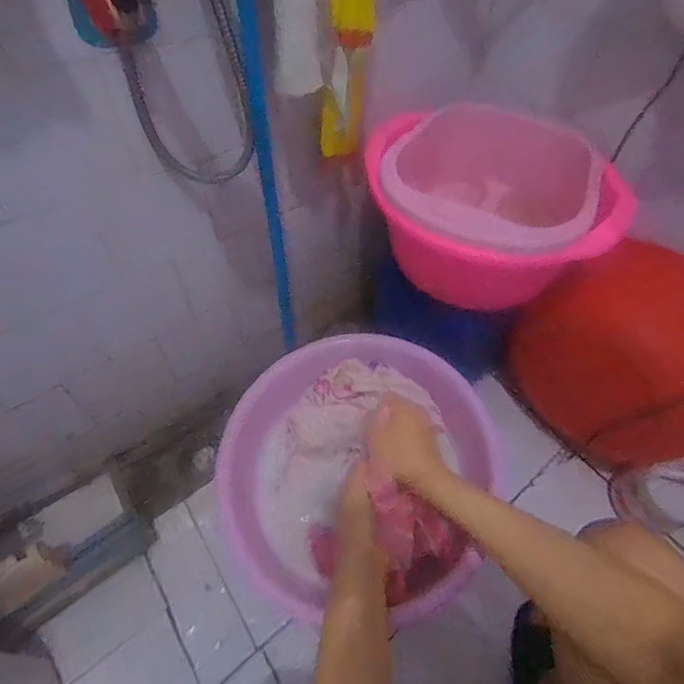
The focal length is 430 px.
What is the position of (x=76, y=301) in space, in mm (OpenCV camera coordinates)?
(-424, -70, 715)

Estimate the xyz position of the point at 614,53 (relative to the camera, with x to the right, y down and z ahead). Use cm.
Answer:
(43.5, -46.1, 60.3)

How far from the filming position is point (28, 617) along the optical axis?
0.787m

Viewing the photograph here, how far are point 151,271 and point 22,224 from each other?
0.652ft

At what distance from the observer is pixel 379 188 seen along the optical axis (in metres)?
0.612

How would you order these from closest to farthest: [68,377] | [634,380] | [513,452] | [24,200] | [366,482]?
[366,482] < [24,200] < [68,377] < [634,380] < [513,452]

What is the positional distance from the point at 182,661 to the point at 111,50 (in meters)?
0.942

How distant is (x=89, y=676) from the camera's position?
79.6 cm

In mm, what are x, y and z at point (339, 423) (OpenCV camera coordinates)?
(0, 110, 611)

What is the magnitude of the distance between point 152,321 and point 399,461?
1.875 feet

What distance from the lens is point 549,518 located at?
1.043m

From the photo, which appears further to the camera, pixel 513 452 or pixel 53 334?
pixel 513 452

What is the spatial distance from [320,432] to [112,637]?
57.5cm

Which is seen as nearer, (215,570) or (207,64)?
(207,64)

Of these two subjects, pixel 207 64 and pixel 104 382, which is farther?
pixel 104 382

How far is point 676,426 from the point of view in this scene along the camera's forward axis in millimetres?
867

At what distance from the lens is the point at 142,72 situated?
474 millimetres

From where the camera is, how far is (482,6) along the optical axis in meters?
0.727

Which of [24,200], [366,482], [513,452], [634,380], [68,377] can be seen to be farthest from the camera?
[513,452]

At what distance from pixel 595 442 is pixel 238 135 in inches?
39.33

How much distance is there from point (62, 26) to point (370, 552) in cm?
60.4

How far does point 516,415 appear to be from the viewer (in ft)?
3.507

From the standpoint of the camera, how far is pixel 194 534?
949 millimetres
